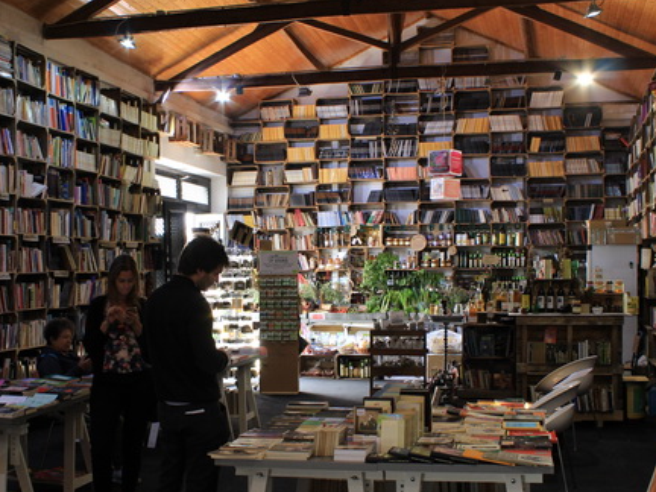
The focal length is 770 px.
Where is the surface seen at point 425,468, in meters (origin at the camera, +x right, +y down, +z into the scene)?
(0.40, 0.91, 3.15)

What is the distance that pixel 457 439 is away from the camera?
11.4 ft

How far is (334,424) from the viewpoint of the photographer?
3.60 meters

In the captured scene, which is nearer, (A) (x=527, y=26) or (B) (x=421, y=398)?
(B) (x=421, y=398)

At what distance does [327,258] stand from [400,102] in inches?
118

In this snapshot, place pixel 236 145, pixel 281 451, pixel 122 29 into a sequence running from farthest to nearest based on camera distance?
pixel 236 145 > pixel 122 29 > pixel 281 451

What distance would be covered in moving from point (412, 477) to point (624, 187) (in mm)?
10913

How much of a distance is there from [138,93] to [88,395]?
643 cm

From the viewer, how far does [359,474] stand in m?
3.19

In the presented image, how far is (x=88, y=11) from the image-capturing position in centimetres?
819

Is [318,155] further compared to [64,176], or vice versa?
[318,155]

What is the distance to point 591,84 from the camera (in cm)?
1311

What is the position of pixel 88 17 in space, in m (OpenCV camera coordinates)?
(-2.59, -2.48, 8.23)

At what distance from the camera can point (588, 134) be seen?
1314 centimetres

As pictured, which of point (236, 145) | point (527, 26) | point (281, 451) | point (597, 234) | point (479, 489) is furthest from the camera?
point (236, 145)

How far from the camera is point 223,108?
13860 millimetres

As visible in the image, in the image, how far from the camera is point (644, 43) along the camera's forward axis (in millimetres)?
10454

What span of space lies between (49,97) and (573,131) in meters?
8.67

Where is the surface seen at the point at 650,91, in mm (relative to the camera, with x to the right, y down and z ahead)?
(4122, -1972, 10312)

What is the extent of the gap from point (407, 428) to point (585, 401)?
480 centimetres

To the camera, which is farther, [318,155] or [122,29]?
[318,155]

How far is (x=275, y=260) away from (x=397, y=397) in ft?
17.9

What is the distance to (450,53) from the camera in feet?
44.0
